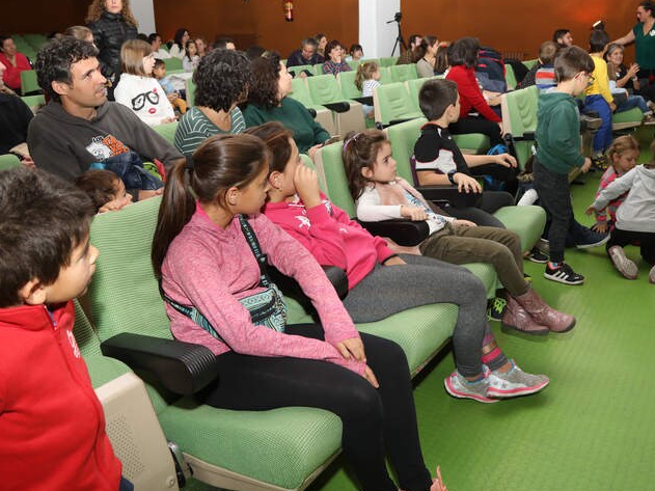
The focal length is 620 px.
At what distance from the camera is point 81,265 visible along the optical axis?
1.19 meters

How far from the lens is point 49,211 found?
3.65 ft

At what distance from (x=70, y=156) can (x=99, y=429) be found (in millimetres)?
1469

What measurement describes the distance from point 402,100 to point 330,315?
4.01 metres

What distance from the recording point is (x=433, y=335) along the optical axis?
2.05 meters

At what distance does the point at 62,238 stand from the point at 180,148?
1.84m

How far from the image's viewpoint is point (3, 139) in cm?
310

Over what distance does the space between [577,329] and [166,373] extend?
2.13 metres

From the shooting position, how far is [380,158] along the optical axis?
2581 mm

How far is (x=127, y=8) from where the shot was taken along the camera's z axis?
15.3ft

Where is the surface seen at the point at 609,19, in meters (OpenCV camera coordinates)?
(4.53, -3.63, 10.04)

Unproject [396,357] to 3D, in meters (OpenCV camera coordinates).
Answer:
(0.20, 0.32, 1.81)

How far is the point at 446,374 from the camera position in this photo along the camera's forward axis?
101 inches

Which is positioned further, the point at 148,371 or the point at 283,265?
the point at 283,265

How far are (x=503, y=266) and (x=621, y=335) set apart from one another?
2.53 ft

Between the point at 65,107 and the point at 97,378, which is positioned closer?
the point at 97,378

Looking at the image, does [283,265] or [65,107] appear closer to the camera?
[283,265]

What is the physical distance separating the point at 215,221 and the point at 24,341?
745mm

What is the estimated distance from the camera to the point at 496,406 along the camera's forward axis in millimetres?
2360

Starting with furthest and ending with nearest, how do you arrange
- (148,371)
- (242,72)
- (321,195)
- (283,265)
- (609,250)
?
(609,250) → (242,72) → (321,195) → (283,265) → (148,371)

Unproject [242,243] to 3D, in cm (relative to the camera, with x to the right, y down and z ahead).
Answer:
(-25, -1, 185)

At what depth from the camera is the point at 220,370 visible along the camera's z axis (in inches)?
66.6

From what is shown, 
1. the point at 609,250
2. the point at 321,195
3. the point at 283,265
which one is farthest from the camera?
the point at 609,250
